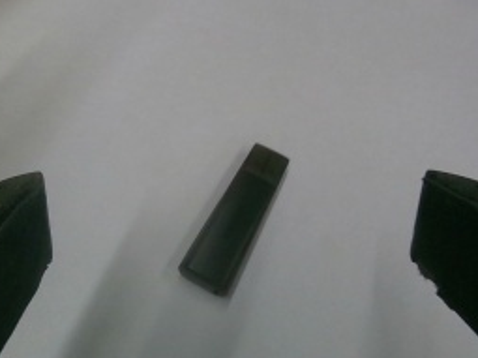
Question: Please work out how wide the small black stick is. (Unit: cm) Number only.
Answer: 1.8

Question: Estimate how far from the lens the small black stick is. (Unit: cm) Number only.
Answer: 14.9

